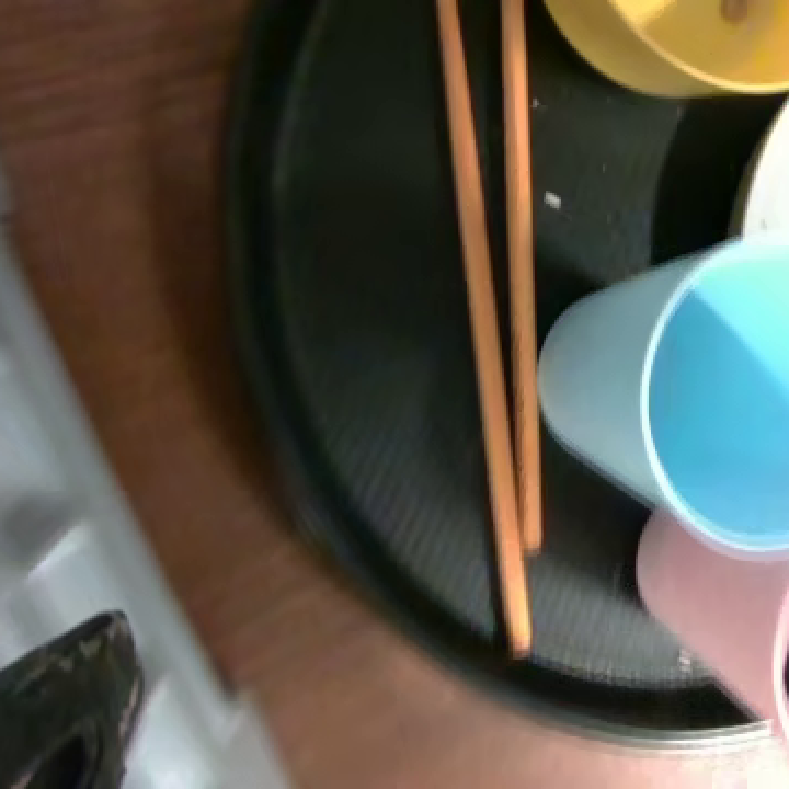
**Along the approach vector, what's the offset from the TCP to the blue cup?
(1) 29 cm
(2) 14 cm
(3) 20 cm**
(2)

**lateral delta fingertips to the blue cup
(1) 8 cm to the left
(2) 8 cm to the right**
(2)

